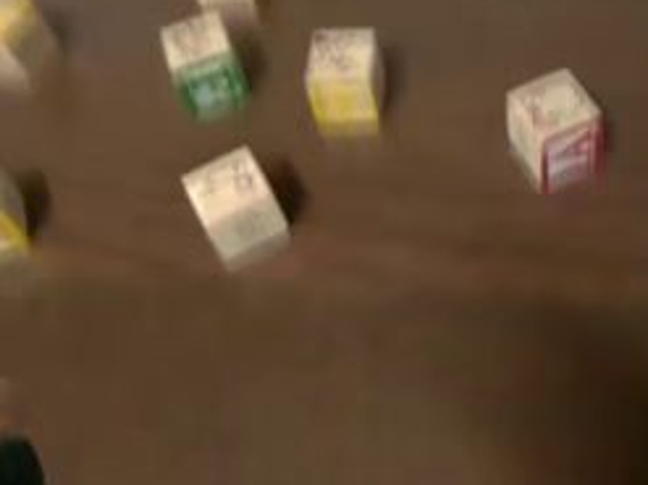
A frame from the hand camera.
Determine the additional camera distance of the spot at pixel (150, 116) over the spot at pixel (119, 339). (in centimetres) Round it.
Answer: By about 7 cm.
Give me the range from the camera to the spot at pixel (405, 436). (in centimetres) Round it.
Answer: Roughly 31 cm.
the spot at pixel (59, 53) vs the spot at pixel (360, 389), which is further away
Answer: I'd go with the spot at pixel (59, 53).
Which one's nearer, the spot at pixel (150, 129) or the spot at pixel (9, 481)?
Answer: The spot at pixel (9, 481) is the nearer one.
